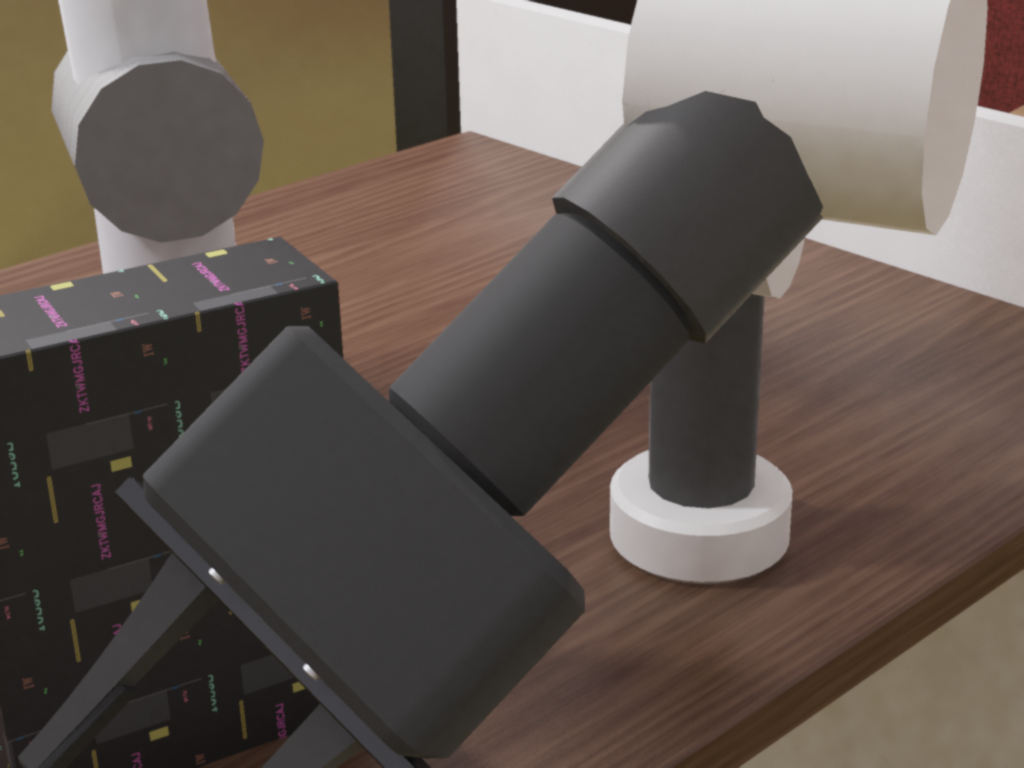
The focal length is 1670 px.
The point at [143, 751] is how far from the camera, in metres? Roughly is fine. 0.70 metres.
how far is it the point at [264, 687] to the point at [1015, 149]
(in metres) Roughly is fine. 0.65 metres.
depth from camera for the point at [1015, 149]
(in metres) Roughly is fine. 1.11 metres.
